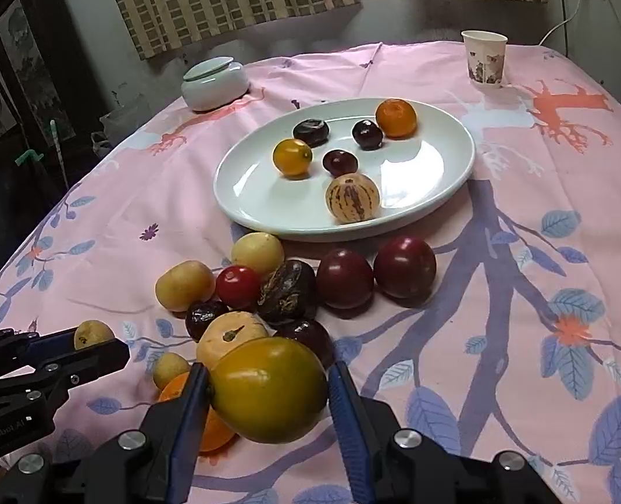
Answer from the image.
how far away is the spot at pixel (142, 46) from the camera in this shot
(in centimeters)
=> 121.4 cm
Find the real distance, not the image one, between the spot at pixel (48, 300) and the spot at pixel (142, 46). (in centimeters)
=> 135.8 cm
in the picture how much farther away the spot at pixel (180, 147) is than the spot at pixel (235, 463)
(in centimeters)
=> 36.5 cm
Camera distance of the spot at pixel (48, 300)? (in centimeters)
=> 31.7 cm
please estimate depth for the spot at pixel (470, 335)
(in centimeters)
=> 19.8 cm
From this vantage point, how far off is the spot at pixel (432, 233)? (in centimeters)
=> 26.8 cm
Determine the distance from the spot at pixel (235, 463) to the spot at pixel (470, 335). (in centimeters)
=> 15.4 cm
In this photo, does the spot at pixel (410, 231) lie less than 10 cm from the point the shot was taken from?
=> No
